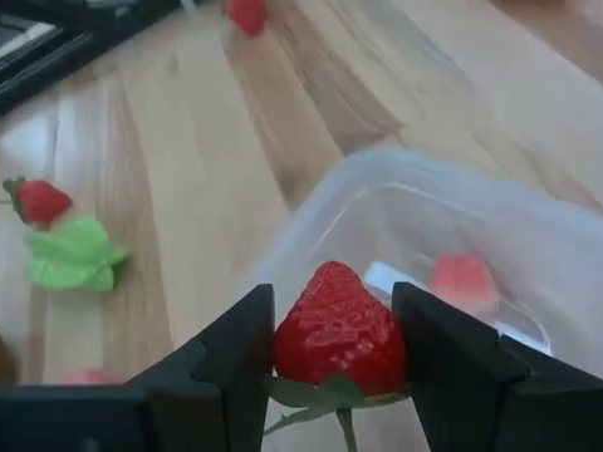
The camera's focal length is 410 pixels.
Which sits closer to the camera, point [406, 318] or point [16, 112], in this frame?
Point [406, 318]
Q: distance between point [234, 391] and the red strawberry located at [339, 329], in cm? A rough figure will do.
3 centimeters
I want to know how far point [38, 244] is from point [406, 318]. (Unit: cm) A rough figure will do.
23 centimeters
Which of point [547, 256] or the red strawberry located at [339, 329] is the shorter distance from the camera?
The red strawberry located at [339, 329]
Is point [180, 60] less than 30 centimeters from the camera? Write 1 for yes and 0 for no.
0
